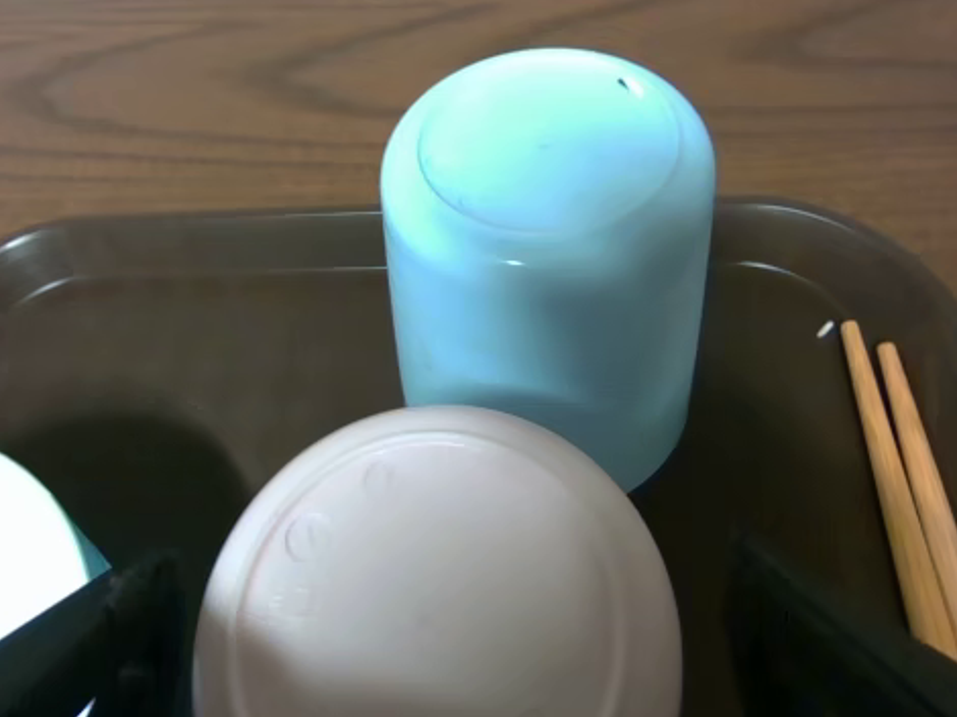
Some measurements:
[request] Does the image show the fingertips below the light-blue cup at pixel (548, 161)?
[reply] yes
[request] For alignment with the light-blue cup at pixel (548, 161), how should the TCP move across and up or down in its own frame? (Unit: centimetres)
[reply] right: 1.5 centimetres, up: 5.5 centimetres
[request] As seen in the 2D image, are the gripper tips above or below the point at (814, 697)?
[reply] above
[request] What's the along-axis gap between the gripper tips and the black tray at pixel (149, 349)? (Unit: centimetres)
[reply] 11.2 centimetres
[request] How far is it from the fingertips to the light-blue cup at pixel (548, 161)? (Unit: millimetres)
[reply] 69 millimetres
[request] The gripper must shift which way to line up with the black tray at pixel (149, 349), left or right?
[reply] left
